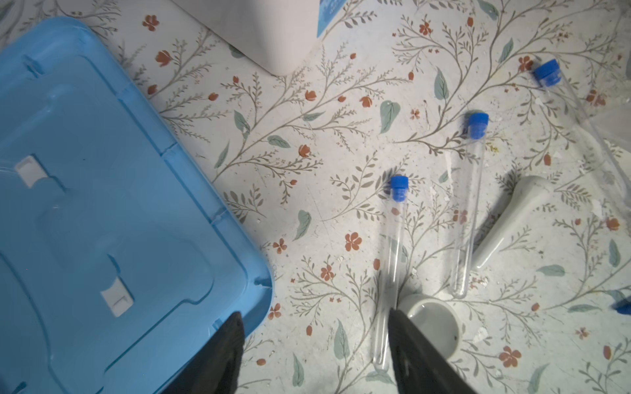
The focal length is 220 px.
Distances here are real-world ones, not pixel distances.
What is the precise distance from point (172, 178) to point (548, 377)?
0.38m

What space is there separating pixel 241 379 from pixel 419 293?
0.576 ft

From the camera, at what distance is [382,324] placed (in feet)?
0.65

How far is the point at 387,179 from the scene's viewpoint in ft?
0.70

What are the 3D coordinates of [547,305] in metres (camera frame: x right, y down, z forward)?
(0.212, 0.093, 0.203)

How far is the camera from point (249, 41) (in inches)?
7.29

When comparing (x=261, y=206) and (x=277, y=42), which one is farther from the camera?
(x=261, y=206)

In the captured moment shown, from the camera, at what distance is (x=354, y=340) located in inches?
7.87

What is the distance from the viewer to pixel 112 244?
202mm

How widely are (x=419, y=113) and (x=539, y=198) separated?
123 millimetres

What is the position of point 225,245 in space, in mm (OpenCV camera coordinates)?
(-82, 41, 202)

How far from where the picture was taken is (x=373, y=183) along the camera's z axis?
0.21 meters

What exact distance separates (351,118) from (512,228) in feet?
0.56

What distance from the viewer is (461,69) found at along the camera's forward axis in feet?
0.73

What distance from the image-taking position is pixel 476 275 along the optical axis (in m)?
0.21

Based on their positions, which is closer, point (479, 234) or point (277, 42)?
point (277, 42)

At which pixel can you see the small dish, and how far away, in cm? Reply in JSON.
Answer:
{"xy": [434, 324], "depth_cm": 18.8}
